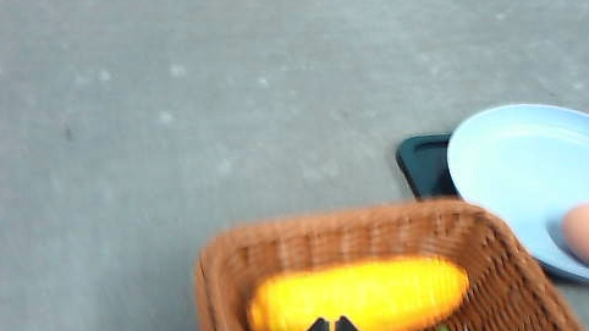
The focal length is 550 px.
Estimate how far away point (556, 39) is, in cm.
69.4
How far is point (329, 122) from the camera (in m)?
0.520
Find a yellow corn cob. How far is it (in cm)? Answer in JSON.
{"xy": [392, 298], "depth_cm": 31.7}
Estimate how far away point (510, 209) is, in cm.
45.4
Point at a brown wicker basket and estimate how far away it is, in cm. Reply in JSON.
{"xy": [515, 314], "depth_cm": 33.7}
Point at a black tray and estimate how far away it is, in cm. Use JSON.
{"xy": [423, 164], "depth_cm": 48.6}
